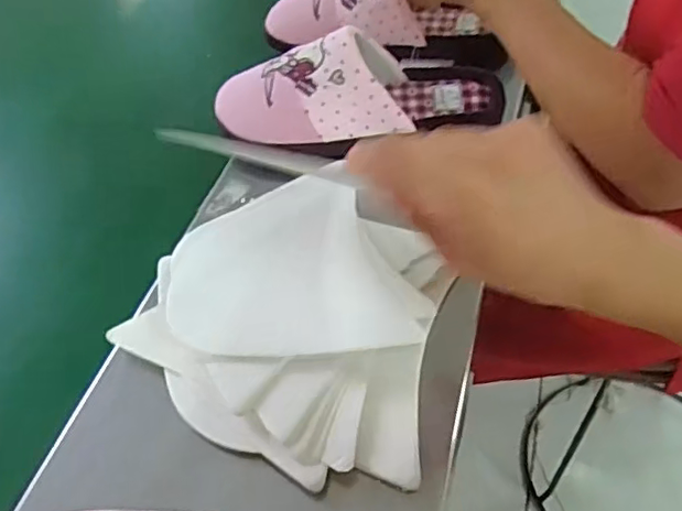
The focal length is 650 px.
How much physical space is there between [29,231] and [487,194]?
51.6 centimetres

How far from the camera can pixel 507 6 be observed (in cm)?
49.9

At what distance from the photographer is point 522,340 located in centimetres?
66.0

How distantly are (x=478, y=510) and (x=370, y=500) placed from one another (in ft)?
2.37

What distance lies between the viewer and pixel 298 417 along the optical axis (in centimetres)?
38.7

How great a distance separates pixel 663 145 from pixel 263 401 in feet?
1.01

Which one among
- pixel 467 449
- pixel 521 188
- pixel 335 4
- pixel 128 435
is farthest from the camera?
pixel 467 449

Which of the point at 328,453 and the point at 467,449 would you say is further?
the point at 467,449

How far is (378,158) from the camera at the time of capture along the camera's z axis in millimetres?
309

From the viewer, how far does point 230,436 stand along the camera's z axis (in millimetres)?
390

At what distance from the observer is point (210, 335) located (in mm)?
422

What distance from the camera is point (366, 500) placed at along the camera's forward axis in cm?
37.1

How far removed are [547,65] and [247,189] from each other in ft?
0.85

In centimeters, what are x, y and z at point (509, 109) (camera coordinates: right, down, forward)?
(15.4, -13.3, 59.3)

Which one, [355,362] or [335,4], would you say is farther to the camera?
[335,4]

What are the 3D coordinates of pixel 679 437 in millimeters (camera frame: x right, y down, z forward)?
(572, 309, 1097)

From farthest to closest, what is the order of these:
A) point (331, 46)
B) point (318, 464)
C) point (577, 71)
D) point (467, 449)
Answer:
point (467, 449), point (331, 46), point (577, 71), point (318, 464)

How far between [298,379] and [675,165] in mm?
286

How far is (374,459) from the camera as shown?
0.37 meters

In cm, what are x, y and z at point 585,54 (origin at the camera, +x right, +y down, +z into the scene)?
(17.4, -14.3, 46.0)

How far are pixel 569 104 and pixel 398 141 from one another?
0.23 meters

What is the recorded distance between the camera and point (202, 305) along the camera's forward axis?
43.8cm

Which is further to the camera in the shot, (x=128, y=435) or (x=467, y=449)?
(x=467, y=449)
